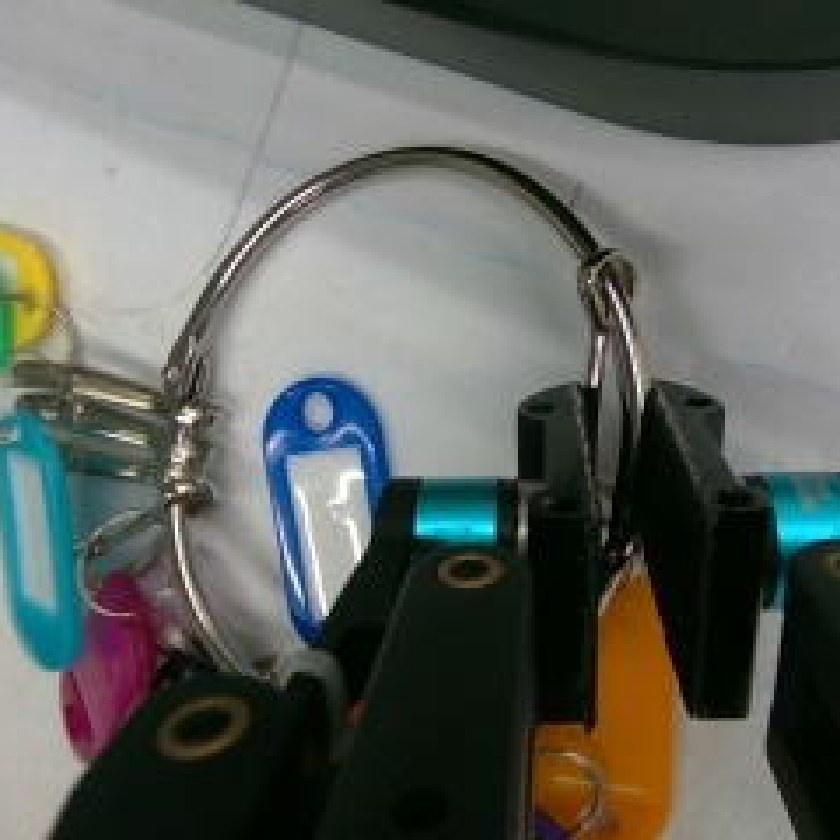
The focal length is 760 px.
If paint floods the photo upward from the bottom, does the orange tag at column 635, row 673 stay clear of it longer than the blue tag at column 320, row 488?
no
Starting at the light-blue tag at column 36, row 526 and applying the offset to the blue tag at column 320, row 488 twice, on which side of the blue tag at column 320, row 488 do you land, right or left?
right
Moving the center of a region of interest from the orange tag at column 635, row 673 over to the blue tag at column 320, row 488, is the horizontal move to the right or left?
left
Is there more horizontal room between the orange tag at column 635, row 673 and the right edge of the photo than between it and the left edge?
no
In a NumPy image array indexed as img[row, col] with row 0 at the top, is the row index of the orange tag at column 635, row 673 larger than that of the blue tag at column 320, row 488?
yes
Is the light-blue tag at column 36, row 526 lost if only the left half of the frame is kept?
no
